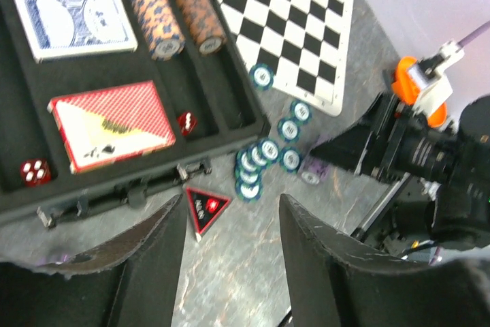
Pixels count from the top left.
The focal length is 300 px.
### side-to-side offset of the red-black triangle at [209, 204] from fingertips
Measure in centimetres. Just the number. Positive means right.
-3.1

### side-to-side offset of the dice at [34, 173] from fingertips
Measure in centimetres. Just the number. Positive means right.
-16.4

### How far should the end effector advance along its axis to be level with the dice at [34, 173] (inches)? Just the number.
2.6

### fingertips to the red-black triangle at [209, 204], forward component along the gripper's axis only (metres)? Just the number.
0.109

